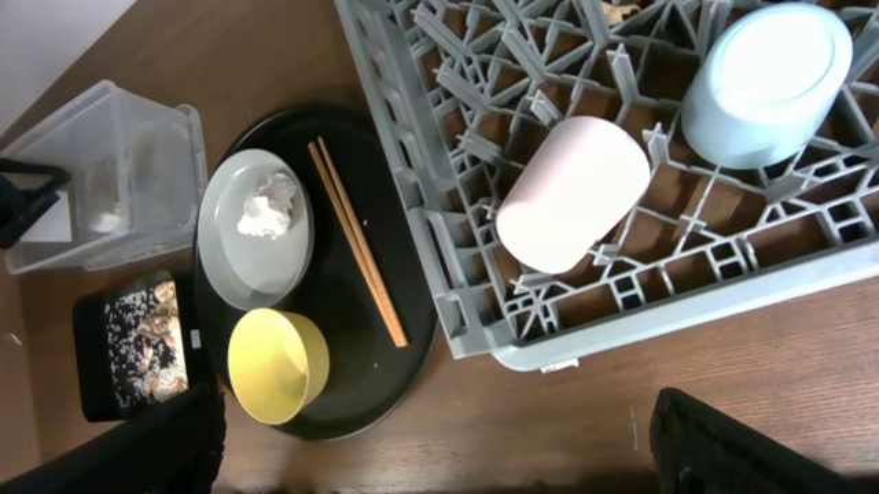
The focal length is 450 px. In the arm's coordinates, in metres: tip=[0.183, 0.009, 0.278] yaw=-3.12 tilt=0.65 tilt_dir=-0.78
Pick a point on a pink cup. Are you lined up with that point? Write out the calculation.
Pink cup: at (570, 192)
Spot straight below the gripper: (606, 300)
Offset right in the picture ≈ -0.009 m
Offset up in the picture ≈ 0.071 m
Picture right, in the arm's axes = (cos(yaw), sin(yaw)) = (cos(-3.12), sin(-3.12)) = (-1.000, -0.022)
Picture up, in the arm's axes = (-sin(yaw), cos(yaw)) = (0.022, -1.000)
Move = offset right × picture right + offset up × picture up = -0.009 × (-1.000, -0.022) + 0.071 × (0.022, -1.000) = (0.011, -0.071) m
Target = tip + move = (0.183, 0.009) + (0.011, -0.071) = (0.194, -0.062) m
Distance to move = √(0.011² + (-0.071)²) = 0.072 m
Lined up (within 0.02 m)? 0.072 ≥ 0.02, so no
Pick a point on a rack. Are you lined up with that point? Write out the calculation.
Rack: at (453, 261)
Spot straight below the gripper: (606, 300)
Offset right in the picture ≈ -0.101 m
Offset up in the picture ≈ 0.029 m
Picture right, in the arm's axes = (cos(yaw), sin(yaw)) = (cos(-3.12), sin(-3.12)) = (-1.000, -0.022)
Picture up, in the arm's axes = (-sin(yaw), cos(yaw)) = (0.022, -1.000)
Move = offset right × picture right + offset up × picture up = -0.101 × (-1.000, -0.022) + 0.029 × (0.022, -1.000) = (0.102, -0.027) m
Target = tip + move = (0.183, 0.009) + (0.102, -0.027) = (0.285, -0.018) m
Distance to move = √(0.102² + (-0.027)²) = 0.106 m
Lined up (within 0.02 m)? 0.106 ≥ 0.02, so no
